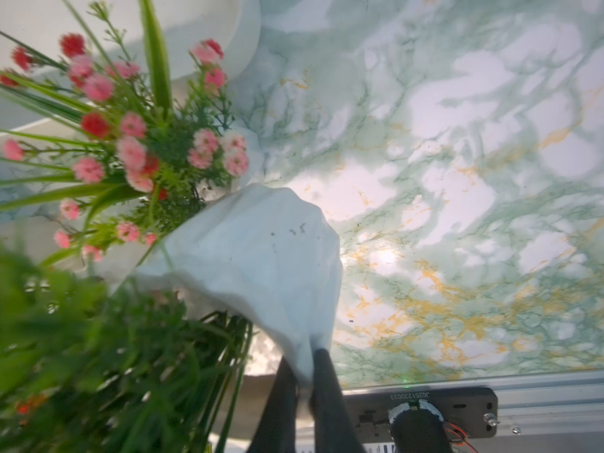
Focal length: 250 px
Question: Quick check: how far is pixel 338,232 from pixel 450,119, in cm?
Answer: about 14.2 centimeters

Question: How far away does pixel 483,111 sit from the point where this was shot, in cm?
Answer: about 23.3 centimeters

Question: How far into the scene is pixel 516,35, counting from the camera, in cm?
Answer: about 21.5 centimeters

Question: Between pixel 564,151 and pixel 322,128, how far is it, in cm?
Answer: about 22.4 centimeters

